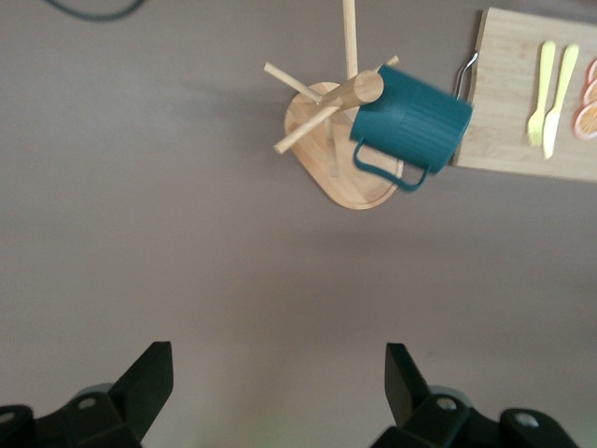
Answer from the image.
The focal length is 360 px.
Required end-effector translation to the teal cup at (415, 123) (millimeters)? Answer in JSON. Positive means left and down and forward.

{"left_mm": -113, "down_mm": -142, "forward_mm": 175}

